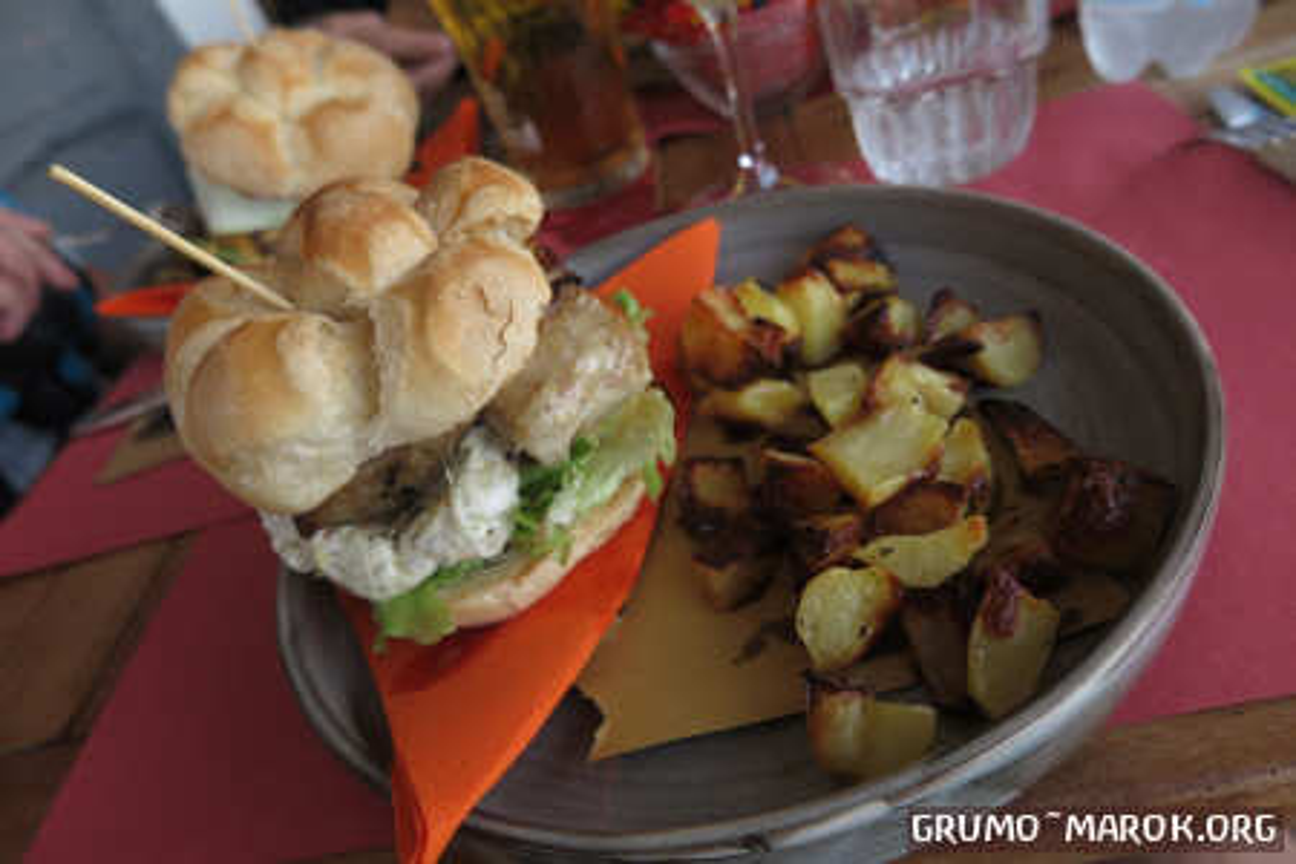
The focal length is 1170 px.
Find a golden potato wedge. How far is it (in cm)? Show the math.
Location: (1009, 646)
Edges: (995, 718), (1018, 583)
Span in pixels = sqrt((1018 - 995)**2 + (718 - 583)**2) = 137 px
Actual span ~ 2.9 cm
Distance from the camera = focal length * actual span / span in pixels = 1170 * 2.9 / 137 = 24.8 cm
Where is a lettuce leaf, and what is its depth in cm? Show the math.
Location: (548, 508)
Edges: (375, 649), (672, 410)
Span in pixels = sqrt((672 - 375)**2 + (649 - 410)**2) = 381 px
Actual span ~ 9.9 cm
Distance from the camera = focal length * actual span / span in pixels = 1170 * 9.9 / 381 = 30.4 cm
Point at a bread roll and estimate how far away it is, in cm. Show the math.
Location: (352, 341)
Edges: (185, 444), (534, 223)
Span in pixels = sqrt((534 - 185)**2 + (444 - 223)**2) = 413 px
Actual span ~ 10.0 cm
Distance from the camera = focal length * actual span / span in pixels = 1170 * 10.0 / 413 = 28.3 cm
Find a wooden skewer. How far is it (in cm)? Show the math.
Location: (162, 234)
Edges: (50, 168), (289, 306)
Span in pixels = sqrt((289 - 50)**2 + (306 - 168)**2) = 276 px
Actual span ~ 6.2 cm
Distance from the camera = focal length * actual span / span in pixels = 1170 * 6.2 / 276 = 26.3 cm
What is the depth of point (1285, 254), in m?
0.324
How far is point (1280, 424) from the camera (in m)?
0.283
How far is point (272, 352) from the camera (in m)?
0.276
